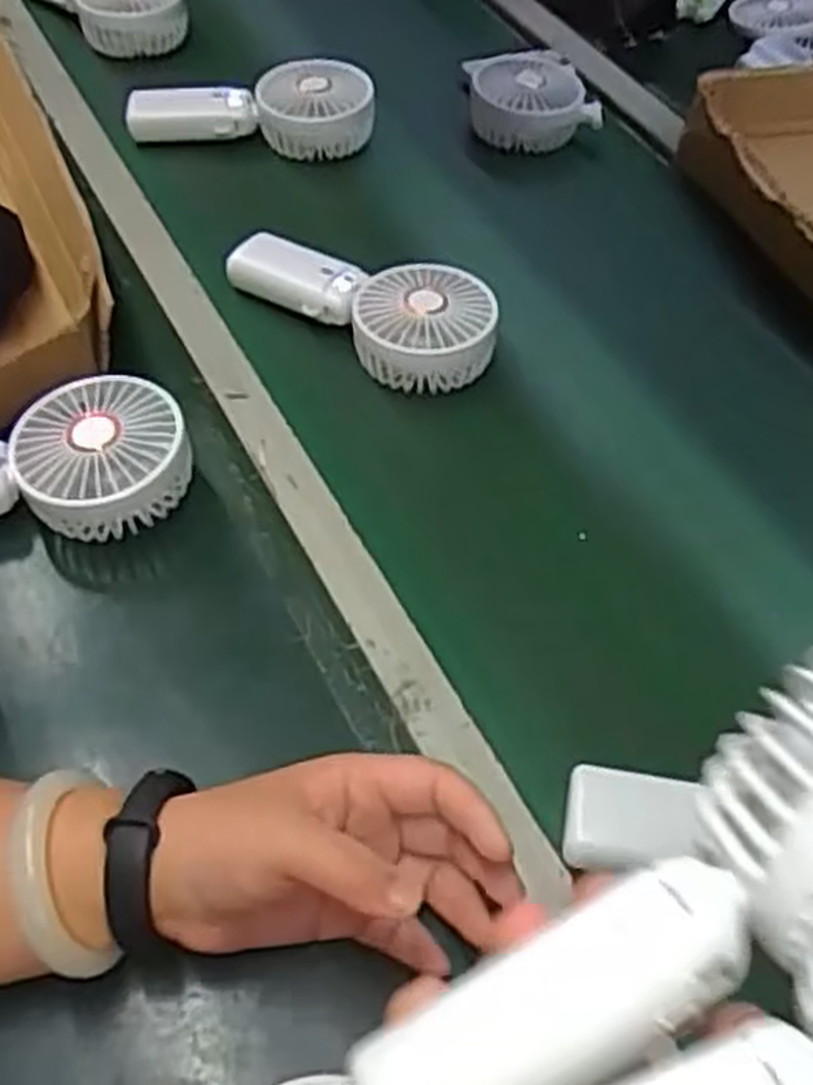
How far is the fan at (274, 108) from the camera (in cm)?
78.6
